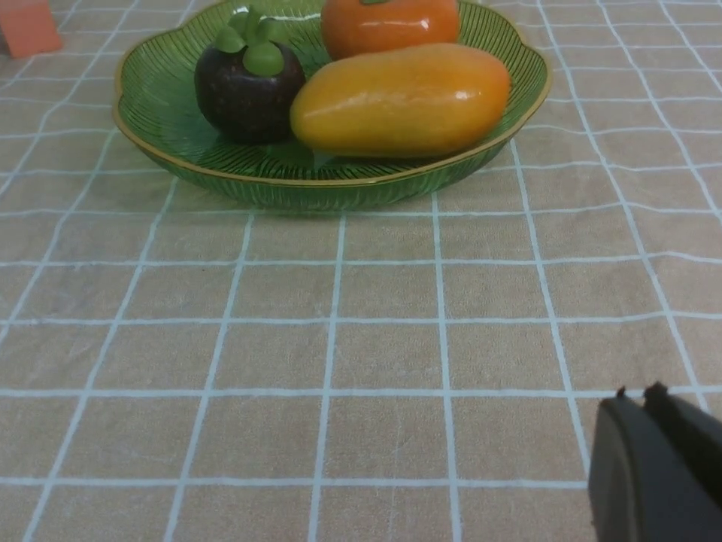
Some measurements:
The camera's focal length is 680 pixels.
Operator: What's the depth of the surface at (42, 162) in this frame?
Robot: Depth: 40.6 cm.
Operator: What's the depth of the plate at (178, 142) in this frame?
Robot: Depth: 40.0 cm.
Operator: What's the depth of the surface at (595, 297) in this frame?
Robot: Depth: 30.4 cm.
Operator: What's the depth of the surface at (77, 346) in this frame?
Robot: Depth: 29.7 cm.
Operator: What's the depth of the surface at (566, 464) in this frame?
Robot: Depth: 24.3 cm.
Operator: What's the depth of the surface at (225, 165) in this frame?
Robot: Depth: 39.3 cm.
